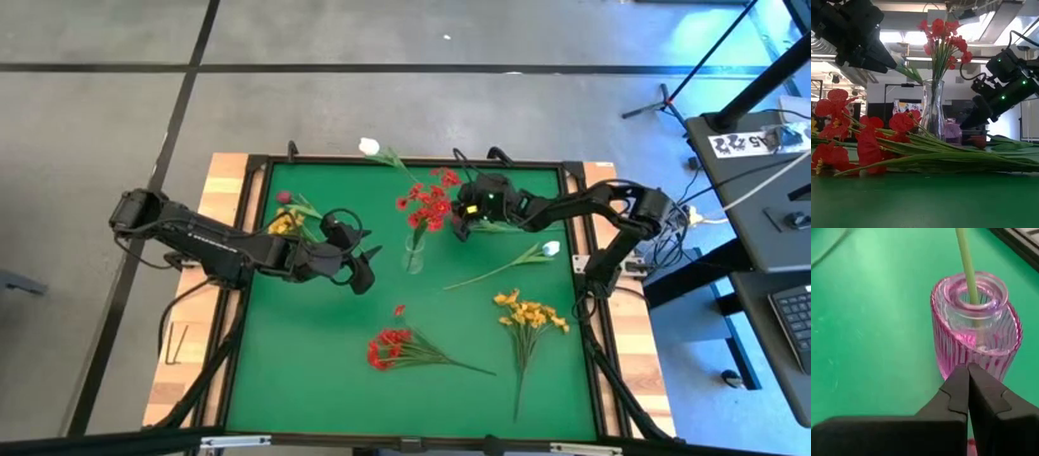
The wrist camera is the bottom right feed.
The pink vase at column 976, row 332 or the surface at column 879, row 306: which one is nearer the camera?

the pink vase at column 976, row 332

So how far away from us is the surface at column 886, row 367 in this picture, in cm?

around 18.1 cm

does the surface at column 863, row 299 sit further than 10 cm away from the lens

yes

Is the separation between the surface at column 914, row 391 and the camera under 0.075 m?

no

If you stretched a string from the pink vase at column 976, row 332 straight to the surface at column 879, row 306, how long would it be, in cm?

around 13.8 cm

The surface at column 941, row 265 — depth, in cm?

around 26.4 cm

